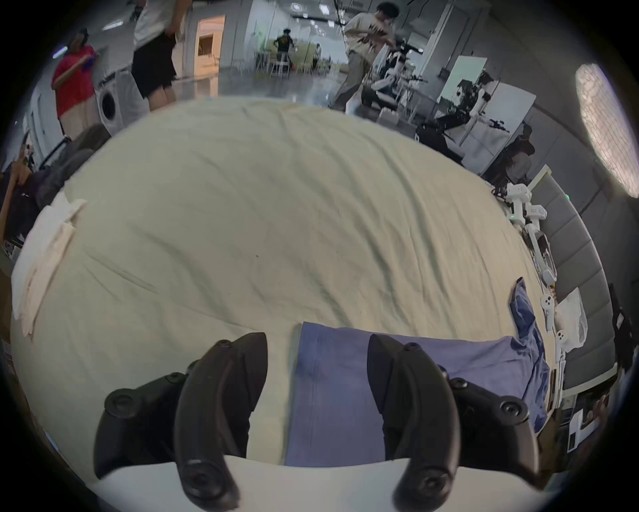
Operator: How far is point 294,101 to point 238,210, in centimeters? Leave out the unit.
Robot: 61.4
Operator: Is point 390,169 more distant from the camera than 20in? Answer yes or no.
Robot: no
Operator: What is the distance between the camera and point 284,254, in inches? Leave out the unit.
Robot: 8.1
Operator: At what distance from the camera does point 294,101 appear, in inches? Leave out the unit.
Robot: 21.6
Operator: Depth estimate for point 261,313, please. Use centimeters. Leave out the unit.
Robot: 16.6
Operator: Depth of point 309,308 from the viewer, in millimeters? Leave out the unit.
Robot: 180
